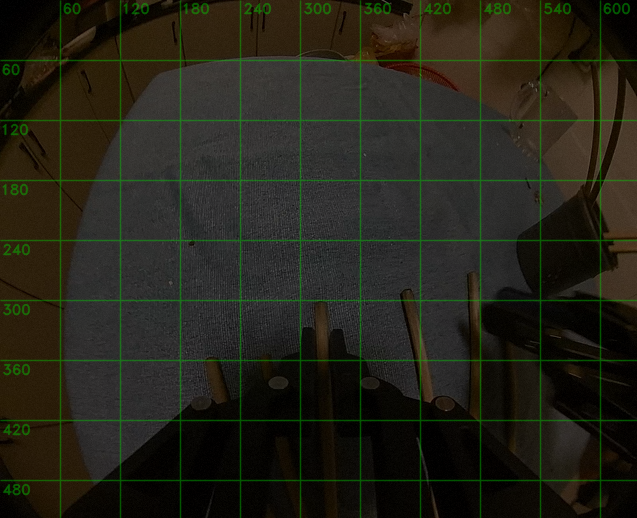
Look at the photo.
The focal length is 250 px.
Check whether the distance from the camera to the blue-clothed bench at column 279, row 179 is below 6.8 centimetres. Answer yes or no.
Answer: No
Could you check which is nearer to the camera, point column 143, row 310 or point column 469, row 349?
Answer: Point column 143, row 310
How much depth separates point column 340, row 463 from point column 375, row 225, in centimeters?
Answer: 5.3 centimetres
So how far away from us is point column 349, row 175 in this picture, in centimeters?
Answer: 16.8 centimetres
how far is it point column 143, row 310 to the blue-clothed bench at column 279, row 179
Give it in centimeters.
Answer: 12.1 centimetres
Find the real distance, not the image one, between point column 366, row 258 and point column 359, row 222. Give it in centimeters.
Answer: 2.5 centimetres
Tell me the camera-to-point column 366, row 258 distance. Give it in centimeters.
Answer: 14.8 centimetres
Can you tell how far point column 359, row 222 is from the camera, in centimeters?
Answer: 15.5 centimetres
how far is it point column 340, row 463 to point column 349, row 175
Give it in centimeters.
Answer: 18.7 centimetres
